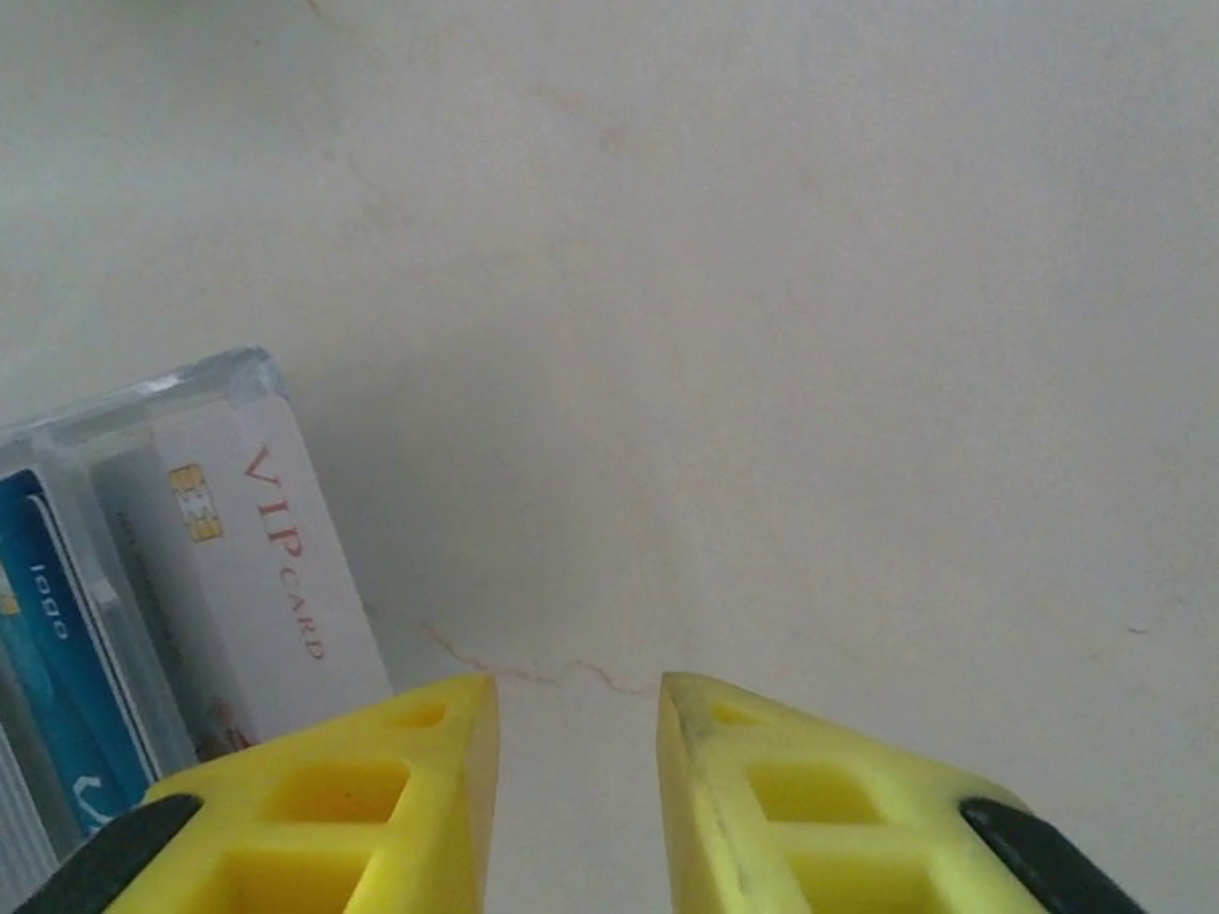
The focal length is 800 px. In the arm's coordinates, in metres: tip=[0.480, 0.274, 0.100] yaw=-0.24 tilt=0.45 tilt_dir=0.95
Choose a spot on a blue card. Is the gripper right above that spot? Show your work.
Blue card: pixel (1, 529)
Where the gripper would land: (515, 565)
Offset right in the picture ≈ -0.079 m
Offset up in the picture ≈ 0.018 m
Picture right, in the arm's axes = (cos(yaw), sin(yaw)) = (cos(-0.24), sin(-0.24)) = (0.971, -0.238)
Picture up, in the arm's axes = (-sin(yaw), cos(yaw)) = (0.238, 0.971)
Move = offset right × picture right + offset up × picture up = -0.079 × (0.971, -0.238) + 0.018 × (0.238, 0.971) = (-0.072, 0.036) m
Goal = tip + move = (0.480, 0.274) + (-0.072, 0.036) = (0.408, 0.310) m
Length of the move = √((-0.072)² + 0.036²) = 0.080 m
Lined up (within 0.02 m)? 0.080 ≥ 0.02, so no
